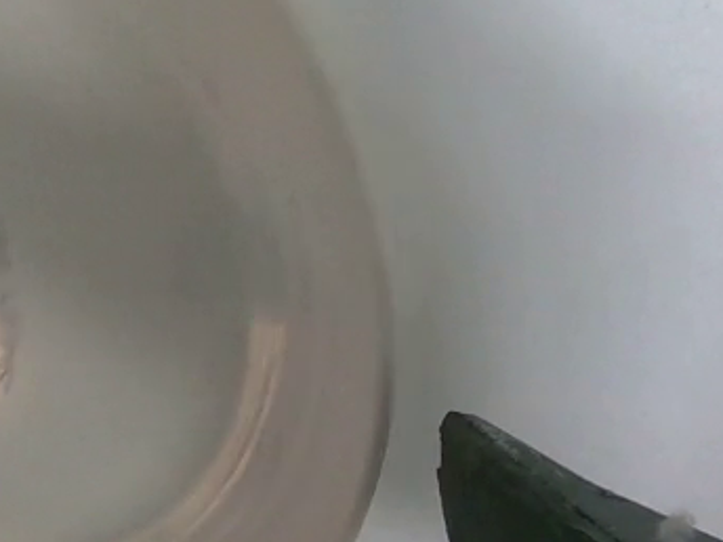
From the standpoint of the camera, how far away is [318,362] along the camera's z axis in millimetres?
161

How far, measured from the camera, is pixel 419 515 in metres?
0.173

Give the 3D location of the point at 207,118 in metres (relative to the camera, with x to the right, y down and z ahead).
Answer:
(-0.025, -0.025, 0.147)

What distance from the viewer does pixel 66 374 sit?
16.2cm

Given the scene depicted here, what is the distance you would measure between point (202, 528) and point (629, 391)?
0.083 meters

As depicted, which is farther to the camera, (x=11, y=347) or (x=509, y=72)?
(x=11, y=347)

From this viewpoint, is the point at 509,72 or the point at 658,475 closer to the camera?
the point at 509,72

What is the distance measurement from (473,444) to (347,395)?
0.113 feet

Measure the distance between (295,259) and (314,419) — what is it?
0.031 m

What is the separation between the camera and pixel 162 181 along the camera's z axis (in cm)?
15.0

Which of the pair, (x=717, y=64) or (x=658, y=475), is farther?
(x=658, y=475)

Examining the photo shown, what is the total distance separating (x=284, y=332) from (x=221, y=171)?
3.1cm

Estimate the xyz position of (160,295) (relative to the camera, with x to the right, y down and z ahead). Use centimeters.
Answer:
(-3.5, 0.4, 15.5)

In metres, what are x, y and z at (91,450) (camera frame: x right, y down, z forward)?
(-0.052, 0.035, 0.168)

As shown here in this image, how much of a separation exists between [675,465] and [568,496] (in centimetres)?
6.1

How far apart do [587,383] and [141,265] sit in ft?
0.255

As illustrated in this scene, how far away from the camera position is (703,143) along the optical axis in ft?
0.465

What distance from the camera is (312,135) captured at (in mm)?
146

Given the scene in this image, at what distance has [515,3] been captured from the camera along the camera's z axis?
0.137 m

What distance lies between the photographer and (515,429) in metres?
0.163

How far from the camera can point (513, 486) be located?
0.117 meters
